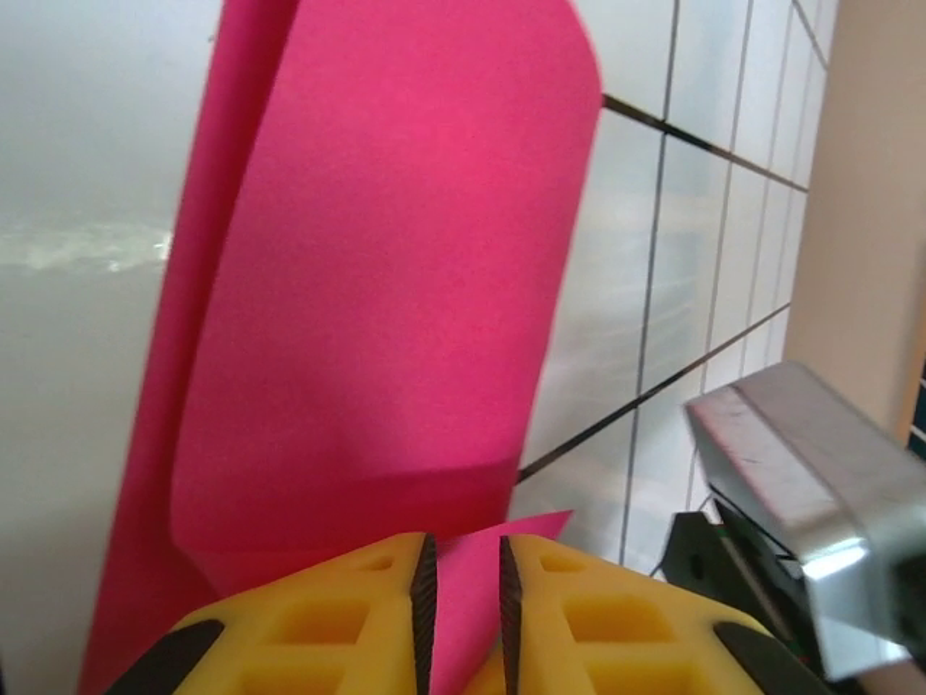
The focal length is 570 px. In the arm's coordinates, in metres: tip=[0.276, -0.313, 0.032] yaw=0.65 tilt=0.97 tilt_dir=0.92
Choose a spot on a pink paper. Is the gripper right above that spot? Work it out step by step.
Pink paper: pixel (468, 568)
Going straight down, the gripper lands at: (369, 518)
Offset right in the image: about 0.029 m
Offset up in the image: about -0.026 m
Image right, in the arm's axes = (cos(yaw), sin(yaw)) = (cos(0.65), sin(0.65)) = (0.796, 0.605)
Image up, in the arm's axes = (-sin(yaw), cos(yaw)) = (-0.605, 0.796)
Move = offset right * image right + offset up * image up = 0.029 * (0.796, 0.605) + (-0.026) * (-0.605, 0.796) = (0.039, -0.003) m
New position = tip + move = (0.276, -0.313) + (0.039, -0.003) = (0.315, -0.316) m
Length of the move = sqrt(0.039^2 + (-0.003)^2) = 0.039 m
Lined up (within 0.02 m)? 0.039 >= 0.02, so no
